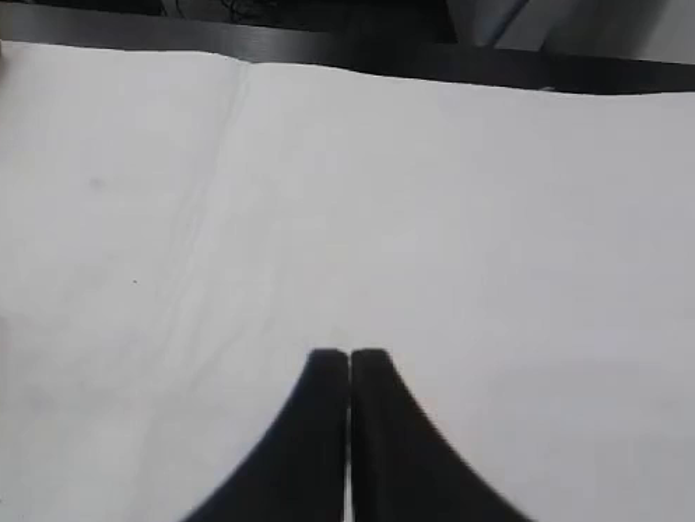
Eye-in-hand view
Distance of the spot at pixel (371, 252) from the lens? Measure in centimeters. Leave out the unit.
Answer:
37.6
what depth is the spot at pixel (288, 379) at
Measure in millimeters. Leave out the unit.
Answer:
314
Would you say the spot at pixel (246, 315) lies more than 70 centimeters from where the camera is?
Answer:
No
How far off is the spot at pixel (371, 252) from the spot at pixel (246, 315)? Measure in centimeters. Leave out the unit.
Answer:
7.9
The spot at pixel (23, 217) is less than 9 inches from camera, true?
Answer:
No
